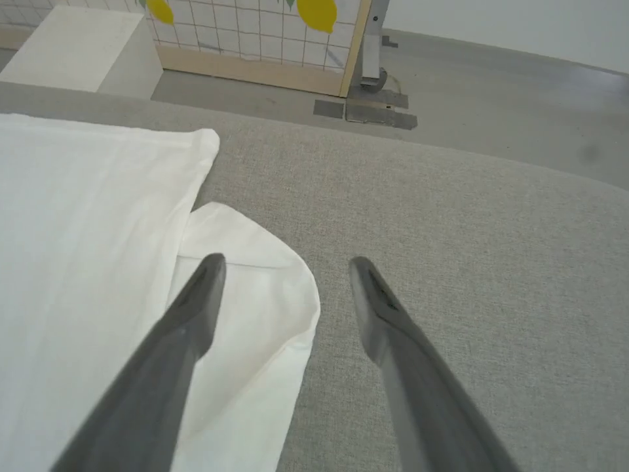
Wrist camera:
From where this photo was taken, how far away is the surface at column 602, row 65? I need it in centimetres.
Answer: About 86.5 centimetres
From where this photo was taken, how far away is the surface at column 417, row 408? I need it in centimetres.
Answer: About 6.6 centimetres
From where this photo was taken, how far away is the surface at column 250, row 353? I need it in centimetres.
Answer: About 19.5 centimetres
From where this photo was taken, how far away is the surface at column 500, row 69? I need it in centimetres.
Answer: About 91.5 centimetres
